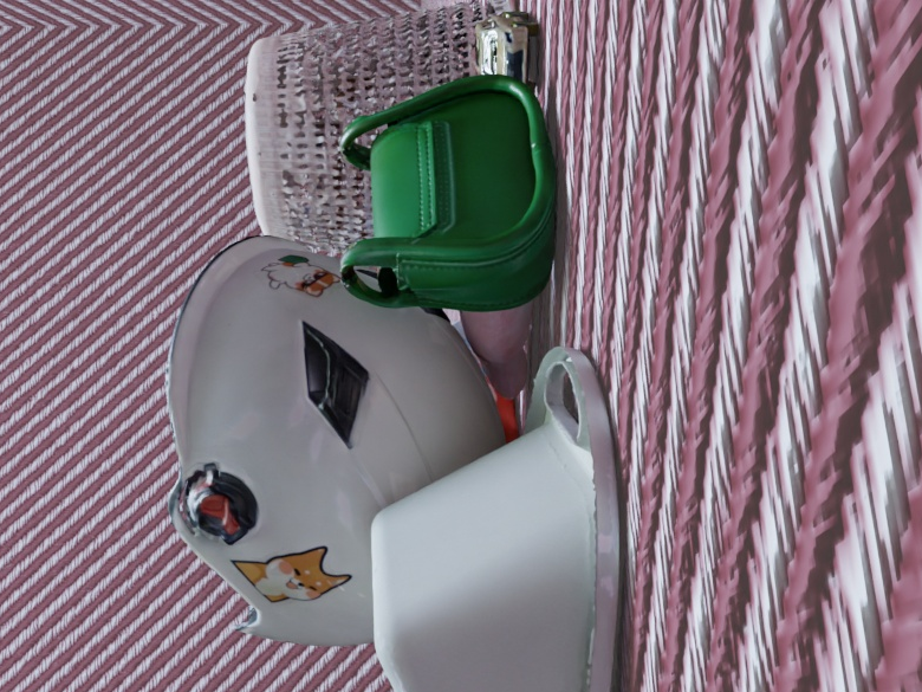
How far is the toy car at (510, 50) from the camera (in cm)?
66.5
